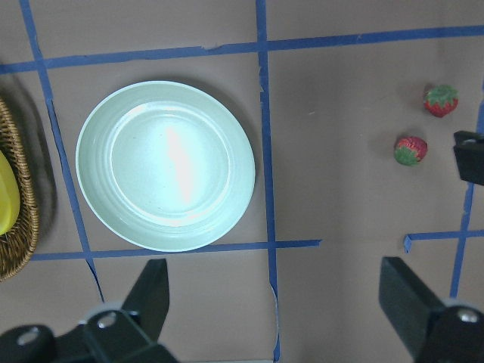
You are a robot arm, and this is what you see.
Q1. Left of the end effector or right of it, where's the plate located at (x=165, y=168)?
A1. left

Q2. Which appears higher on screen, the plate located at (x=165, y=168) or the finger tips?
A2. the plate located at (x=165, y=168)

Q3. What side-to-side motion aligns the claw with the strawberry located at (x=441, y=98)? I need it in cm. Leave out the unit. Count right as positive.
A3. +17.9

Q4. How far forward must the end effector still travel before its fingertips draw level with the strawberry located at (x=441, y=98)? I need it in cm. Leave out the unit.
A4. 22.2

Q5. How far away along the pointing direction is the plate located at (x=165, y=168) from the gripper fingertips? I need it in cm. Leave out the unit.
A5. 25.1

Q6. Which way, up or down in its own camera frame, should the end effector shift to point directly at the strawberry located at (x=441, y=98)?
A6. up

